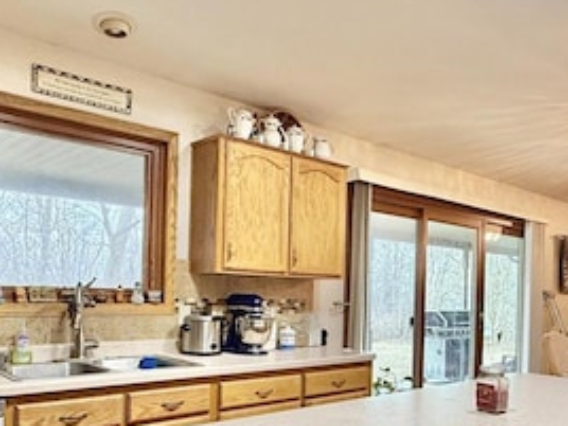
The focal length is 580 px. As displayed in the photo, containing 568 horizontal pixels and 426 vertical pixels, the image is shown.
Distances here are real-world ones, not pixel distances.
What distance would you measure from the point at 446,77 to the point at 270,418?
7.46 feet

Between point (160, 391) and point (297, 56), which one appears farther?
point (297, 56)

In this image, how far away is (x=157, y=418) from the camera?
2.35 meters

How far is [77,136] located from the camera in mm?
2918

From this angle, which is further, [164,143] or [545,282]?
[545,282]

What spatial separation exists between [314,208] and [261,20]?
1.12 metres

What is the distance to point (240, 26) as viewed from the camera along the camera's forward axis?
8.81ft

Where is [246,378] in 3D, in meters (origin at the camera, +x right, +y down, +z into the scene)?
(-0.17, 0.79, 2.64)

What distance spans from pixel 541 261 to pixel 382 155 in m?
2.31

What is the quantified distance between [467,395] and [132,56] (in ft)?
7.18

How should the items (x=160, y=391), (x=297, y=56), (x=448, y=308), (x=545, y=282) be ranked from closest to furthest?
(x=160, y=391), (x=297, y=56), (x=448, y=308), (x=545, y=282)

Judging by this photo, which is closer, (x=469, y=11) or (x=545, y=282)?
(x=469, y=11)

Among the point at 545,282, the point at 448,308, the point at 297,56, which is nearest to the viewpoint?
the point at 297,56

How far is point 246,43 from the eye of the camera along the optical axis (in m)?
2.81

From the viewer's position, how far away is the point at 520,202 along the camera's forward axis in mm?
5309

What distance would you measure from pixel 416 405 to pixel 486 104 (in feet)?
7.63

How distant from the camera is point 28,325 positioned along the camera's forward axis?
8.71ft

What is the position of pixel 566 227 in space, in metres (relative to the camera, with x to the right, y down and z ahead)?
(3.05, 0.19, 6.00)

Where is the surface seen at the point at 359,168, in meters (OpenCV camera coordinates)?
(0.51, -0.26, 3.82)

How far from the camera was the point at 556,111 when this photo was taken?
364cm

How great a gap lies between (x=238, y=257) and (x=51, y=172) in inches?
38.0

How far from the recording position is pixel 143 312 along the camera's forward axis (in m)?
2.97

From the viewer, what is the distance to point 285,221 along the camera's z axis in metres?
3.23
